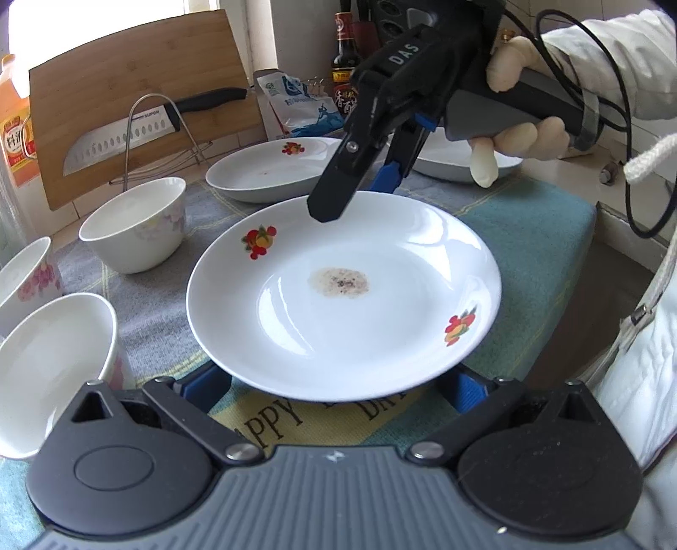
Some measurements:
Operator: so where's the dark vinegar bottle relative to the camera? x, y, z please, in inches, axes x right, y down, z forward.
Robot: (0.6, -16.0, 19.0)
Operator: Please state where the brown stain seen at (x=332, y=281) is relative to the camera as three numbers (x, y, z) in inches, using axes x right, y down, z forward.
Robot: (-0.1, 0.0, 8.3)
